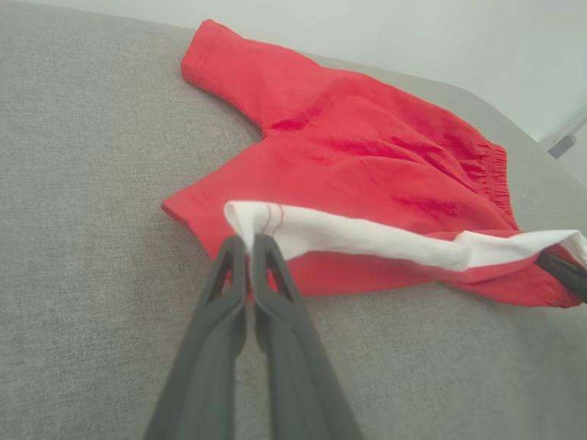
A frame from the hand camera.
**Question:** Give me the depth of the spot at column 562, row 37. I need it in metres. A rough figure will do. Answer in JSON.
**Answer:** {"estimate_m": 0.80}

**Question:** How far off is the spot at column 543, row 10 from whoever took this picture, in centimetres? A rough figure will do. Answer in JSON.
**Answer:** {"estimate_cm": 73}

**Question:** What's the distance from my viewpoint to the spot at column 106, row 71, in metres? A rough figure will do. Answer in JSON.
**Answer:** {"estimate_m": 0.27}

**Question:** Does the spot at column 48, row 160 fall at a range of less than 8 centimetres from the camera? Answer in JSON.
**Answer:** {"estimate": false}

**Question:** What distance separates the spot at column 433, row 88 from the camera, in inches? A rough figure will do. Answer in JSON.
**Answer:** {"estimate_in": 24}

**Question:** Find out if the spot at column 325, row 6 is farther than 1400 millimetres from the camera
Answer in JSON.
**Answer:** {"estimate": false}

